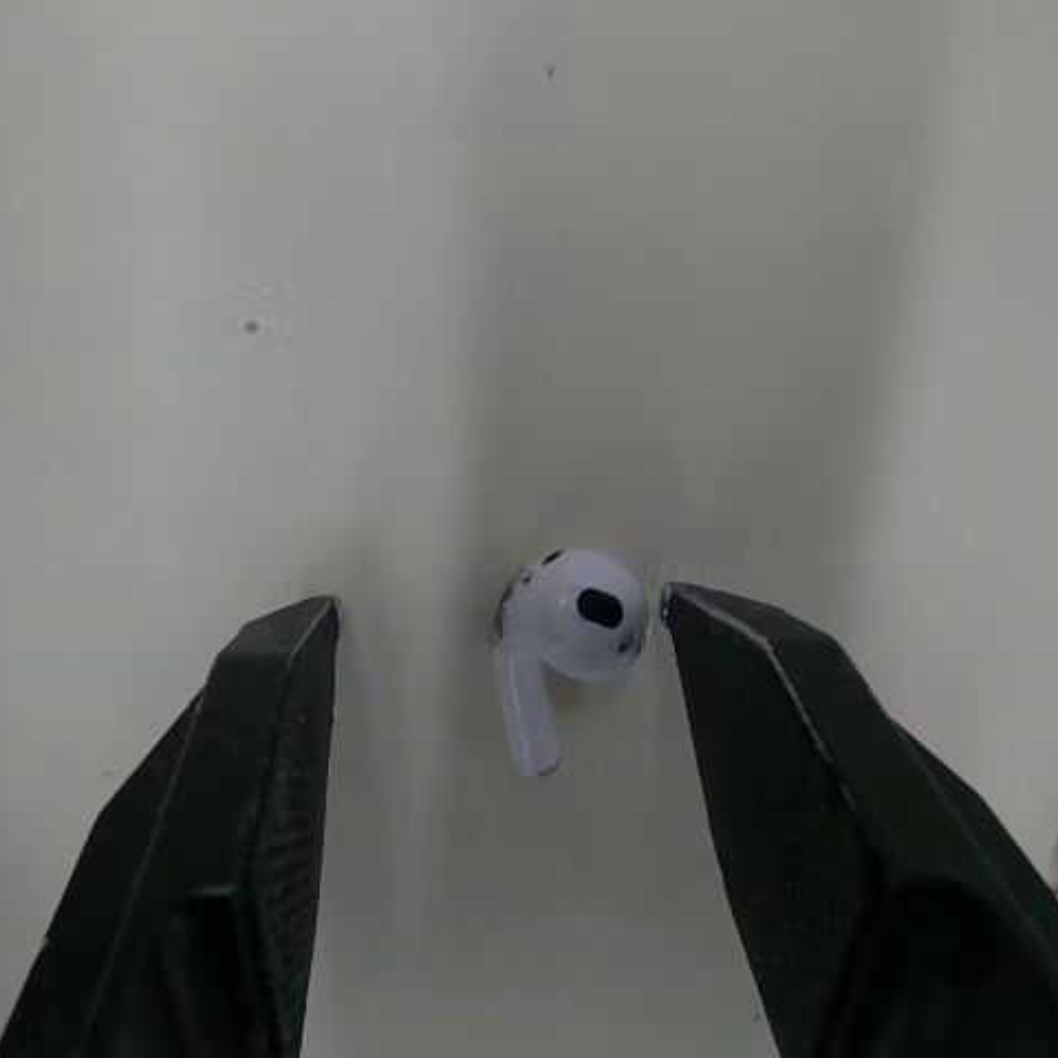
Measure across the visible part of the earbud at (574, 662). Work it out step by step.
Physical size: about 1.7 cm
Opposite edges: (494, 662), (638, 662)
Size in the image = 638 - 494 = 144 px
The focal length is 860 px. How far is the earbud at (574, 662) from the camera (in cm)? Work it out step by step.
Depth = focal length * physical size / size in the image = 860 * 1.7 / 144 = 10.2 cm
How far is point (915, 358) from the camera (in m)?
0.099
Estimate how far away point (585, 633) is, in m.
0.100
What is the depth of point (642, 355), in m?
0.098
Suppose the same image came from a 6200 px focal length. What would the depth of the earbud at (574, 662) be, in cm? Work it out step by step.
Depth = focal length * physical size / size in the image = 6200 * 1.7 / 144 = 73.2 cm
